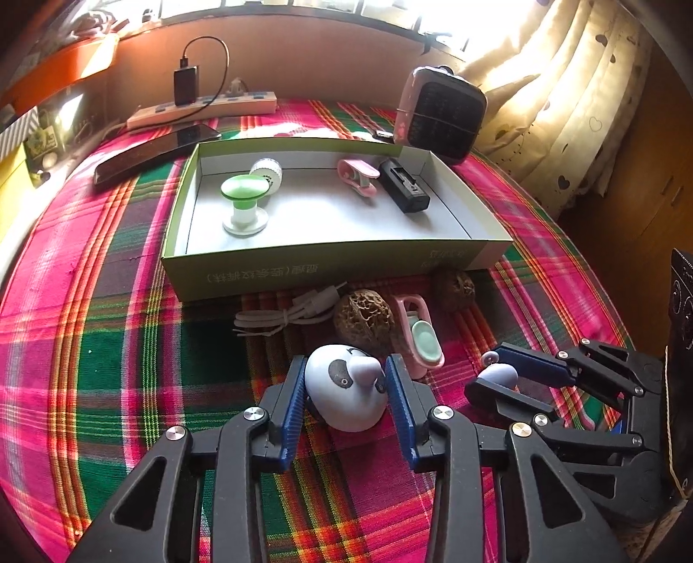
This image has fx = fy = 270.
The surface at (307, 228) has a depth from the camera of 7 in.
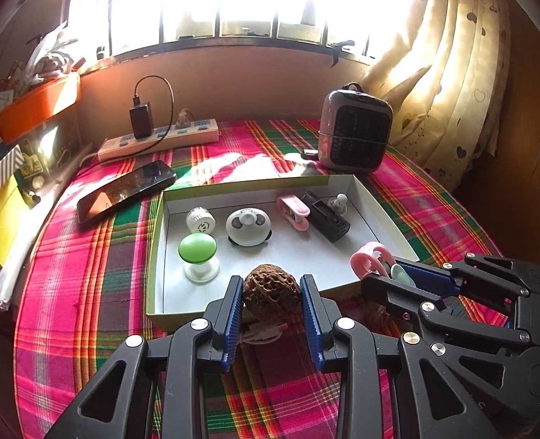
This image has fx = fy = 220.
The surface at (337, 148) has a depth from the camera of 13 in.
